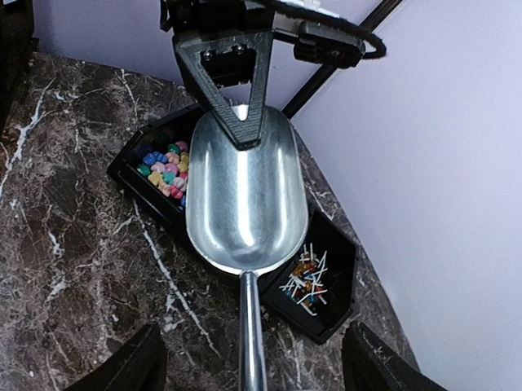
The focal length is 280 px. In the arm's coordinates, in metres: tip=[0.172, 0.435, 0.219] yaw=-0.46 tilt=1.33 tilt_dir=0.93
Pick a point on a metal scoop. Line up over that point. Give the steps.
Metal scoop: pixel (247, 211)
Where the gripper would land: (128, 380)
Offset right in the picture ≈ 0.005 m
Offset up in the picture ≈ 0.078 m
Picture right, in the arm's axes = (cos(yaw), sin(yaw)) = (cos(-0.46), sin(-0.46)) = (0.896, -0.444)
Picture up, in the arm's axes = (-sin(yaw), cos(yaw)) = (0.444, 0.896)
Move = offset right · picture right + offset up · picture up = 0.005 · (0.896, -0.444) + 0.078 · (0.444, 0.896) = (0.039, 0.068) m
Goal = tip + move = (0.172, 0.435) + (0.039, 0.068) = (0.211, 0.503) m
Length of the move = √(0.039² + 0.068²) = 0.078 m
Already lined up (within 0.02 m)? 0.078 ≥ 0.02, so no
